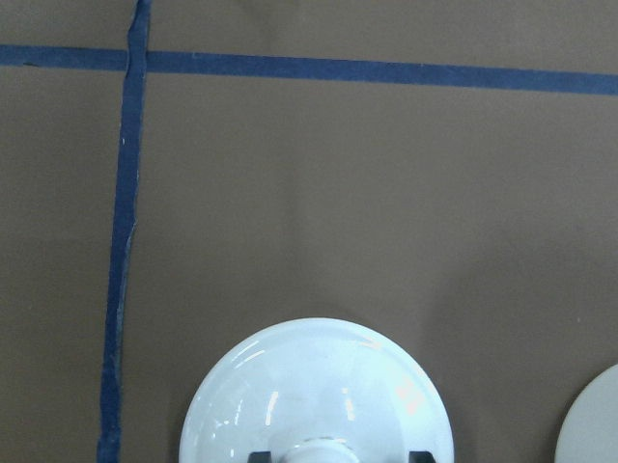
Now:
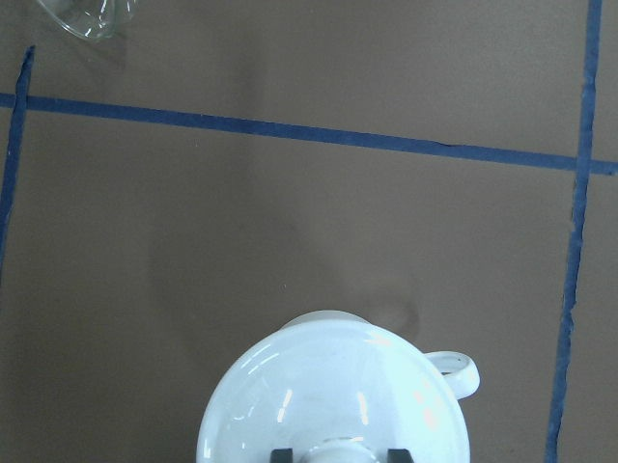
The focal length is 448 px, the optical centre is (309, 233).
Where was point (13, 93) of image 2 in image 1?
[123, 47]
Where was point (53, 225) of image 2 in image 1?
[202, 248]
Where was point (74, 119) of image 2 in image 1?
[223, 82]
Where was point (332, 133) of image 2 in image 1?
out of view
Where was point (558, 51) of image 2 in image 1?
out of view
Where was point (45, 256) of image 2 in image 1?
[193, 298]
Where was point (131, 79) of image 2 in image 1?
[307, 17]
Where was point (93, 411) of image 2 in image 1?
out of view
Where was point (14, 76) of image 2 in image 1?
[123, 23]
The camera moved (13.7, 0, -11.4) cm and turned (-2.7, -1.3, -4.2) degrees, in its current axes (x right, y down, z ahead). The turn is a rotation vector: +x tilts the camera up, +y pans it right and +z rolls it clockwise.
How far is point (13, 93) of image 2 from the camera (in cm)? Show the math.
Same point in image 1: (123, 47)
Lens distortion: small
With the camera's turn undone = (123, 47) rotated by (2.7, 1.3, 4.2) degrees = (146, 10)
Shift in x = 146 - 13 = 133 px
Pixels from centre = 146 - 309 = -163 px
Depth = (focal length * move right - pixels from centre * move ahead) / shift = (448 * 13.7 - (-163) * (-11.4)) / 133 = (6137.6 - 1858.2) / 133 = 4279.4 / 133 = 32.2 cm
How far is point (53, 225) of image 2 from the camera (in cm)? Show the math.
Same point in image 1: (202, 248)
Lens distortion: small
With the camera's turn undone = (202, 248) rotated by (2.7, 1.3, 4.2) degrees = (213, 219)
Shift in x = 213 - 53 = 160 px
Pixels from centre = 213 - 309 = -96 px
Depth = (focal length * move right - pixels from centre * move ahead) / shift = (448 * 13.7 - (-96) * (-11.4)) / 160 = (6137.6 - 1094.4) / 160 = 5043.2 / 160 = 31.5 cm
